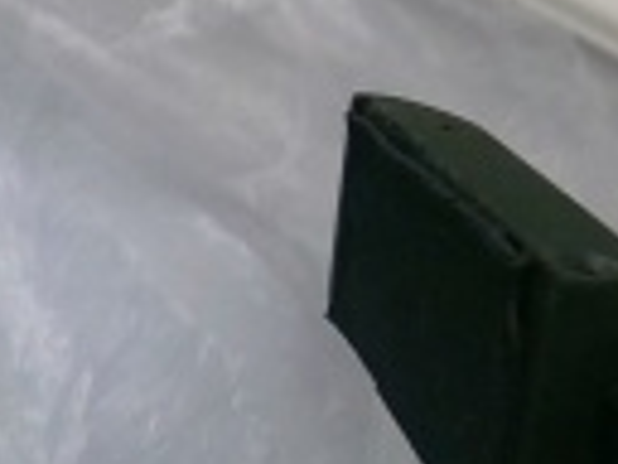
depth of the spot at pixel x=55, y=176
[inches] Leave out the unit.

8.4

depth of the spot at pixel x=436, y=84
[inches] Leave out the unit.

8.8

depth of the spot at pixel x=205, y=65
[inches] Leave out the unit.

8.8

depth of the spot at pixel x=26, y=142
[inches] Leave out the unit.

8.6

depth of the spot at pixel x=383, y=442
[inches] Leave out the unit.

7.6

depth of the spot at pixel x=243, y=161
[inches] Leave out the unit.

8.5

